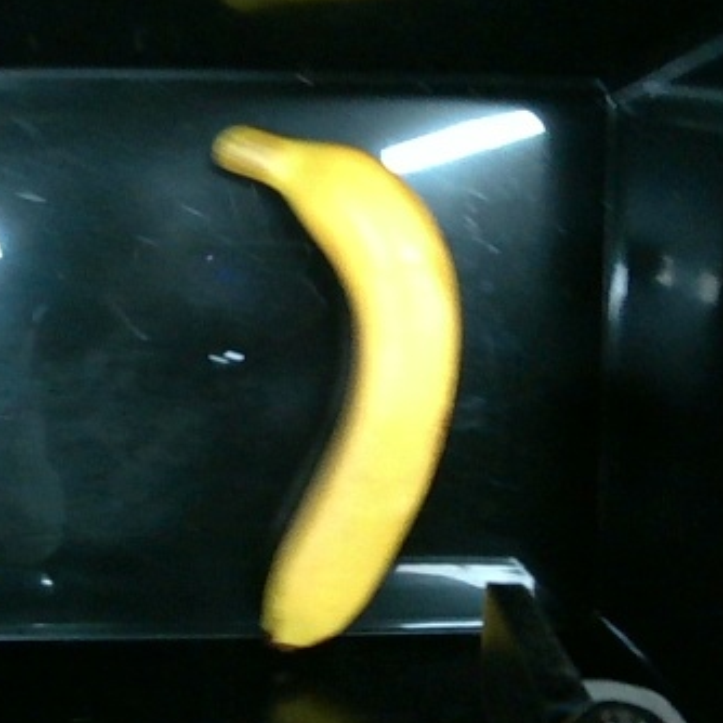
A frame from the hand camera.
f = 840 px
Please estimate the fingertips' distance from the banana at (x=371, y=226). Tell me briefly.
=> I estimate 16.0cm.
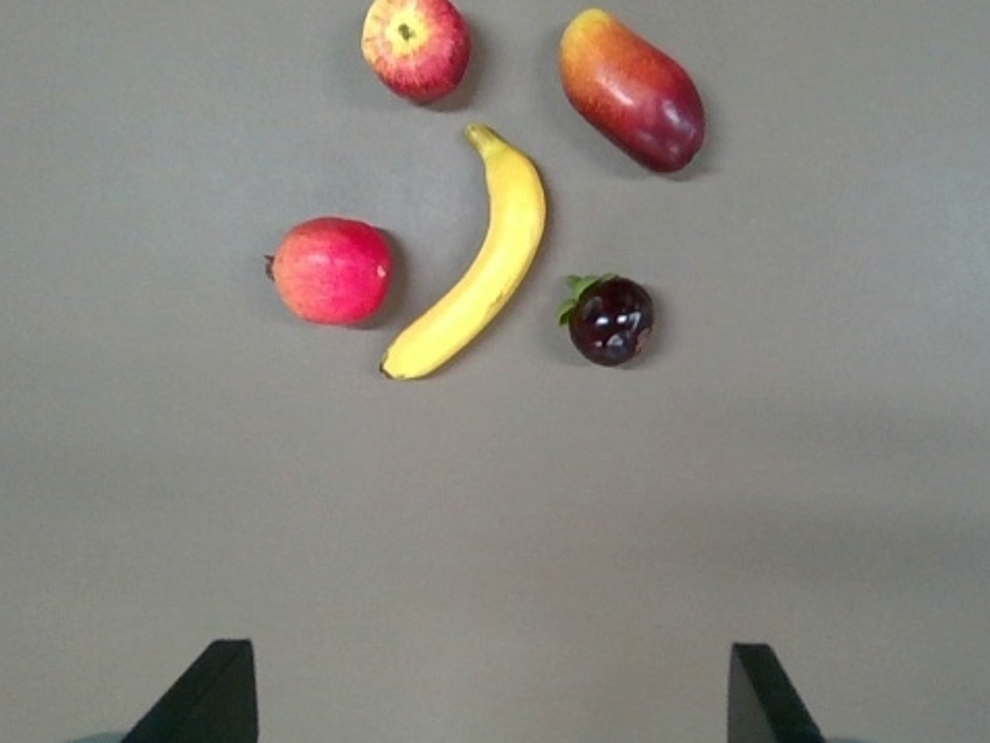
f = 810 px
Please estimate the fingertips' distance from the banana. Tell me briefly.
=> I estimate 41.4cm.
